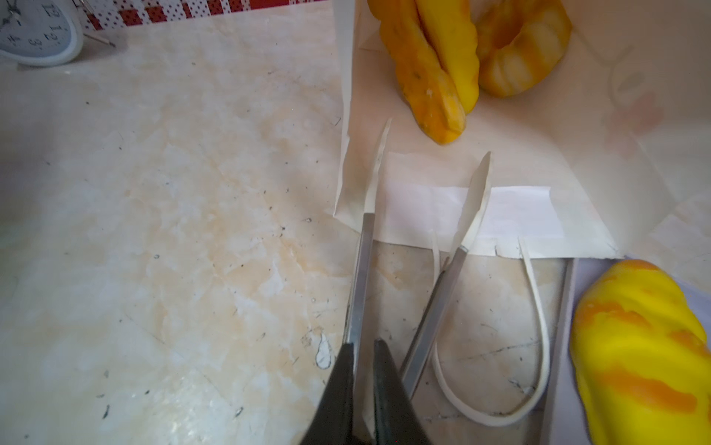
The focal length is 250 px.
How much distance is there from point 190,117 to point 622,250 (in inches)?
14.44

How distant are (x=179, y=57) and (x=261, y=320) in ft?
0.965

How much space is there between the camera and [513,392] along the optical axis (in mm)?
139

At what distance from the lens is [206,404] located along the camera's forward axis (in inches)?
4.87

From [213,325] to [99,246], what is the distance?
9.3cm

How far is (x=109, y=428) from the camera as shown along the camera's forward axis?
11.6 cm

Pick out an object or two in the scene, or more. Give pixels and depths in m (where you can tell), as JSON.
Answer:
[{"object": "cord handle", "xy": [496, 419]}, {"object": "twisted braid", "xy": [427, 80], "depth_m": 0.210}]

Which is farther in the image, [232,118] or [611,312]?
[232,118]

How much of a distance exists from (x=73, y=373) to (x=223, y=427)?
8.1 centimetres

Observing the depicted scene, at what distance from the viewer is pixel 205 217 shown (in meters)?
0.177

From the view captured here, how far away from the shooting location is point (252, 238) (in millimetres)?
172

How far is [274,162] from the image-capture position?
8.25 inches

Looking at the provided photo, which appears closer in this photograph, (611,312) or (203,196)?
(611,312)

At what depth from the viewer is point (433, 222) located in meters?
0.193

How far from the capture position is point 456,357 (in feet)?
0.477

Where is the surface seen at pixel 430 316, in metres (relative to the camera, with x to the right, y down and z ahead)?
(0.042, 0.056, 0.150)

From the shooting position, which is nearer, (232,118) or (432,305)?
(432,305)

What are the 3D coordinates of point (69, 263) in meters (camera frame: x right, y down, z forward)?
(-0.177, 0.026, 0.152)
